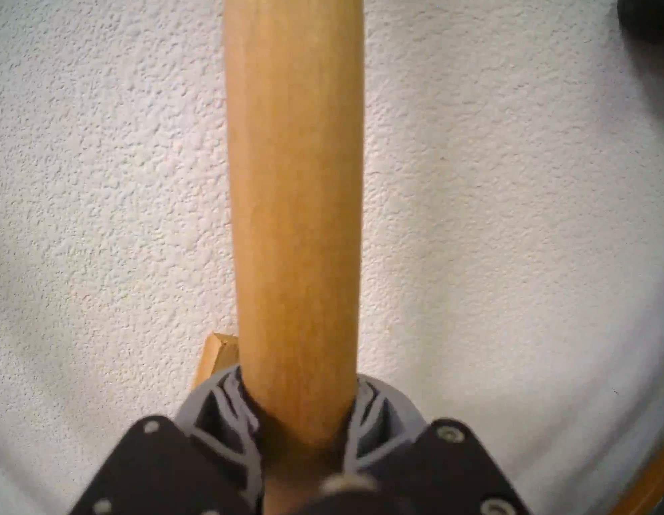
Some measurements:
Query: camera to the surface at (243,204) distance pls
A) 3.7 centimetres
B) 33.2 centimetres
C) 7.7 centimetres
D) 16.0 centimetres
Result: C) 7.7 centimetres
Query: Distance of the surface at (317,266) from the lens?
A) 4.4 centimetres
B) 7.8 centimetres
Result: B) 7.8 centimetres
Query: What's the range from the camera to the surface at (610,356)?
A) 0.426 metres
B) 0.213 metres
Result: B) 0.213 metres
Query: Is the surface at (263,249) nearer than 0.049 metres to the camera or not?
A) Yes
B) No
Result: B) No
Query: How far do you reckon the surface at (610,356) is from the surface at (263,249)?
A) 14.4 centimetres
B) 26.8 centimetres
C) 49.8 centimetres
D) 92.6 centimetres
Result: B) 26.8 centimetres
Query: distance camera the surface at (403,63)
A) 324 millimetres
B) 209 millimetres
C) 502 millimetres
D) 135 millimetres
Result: D) 135 millimetres
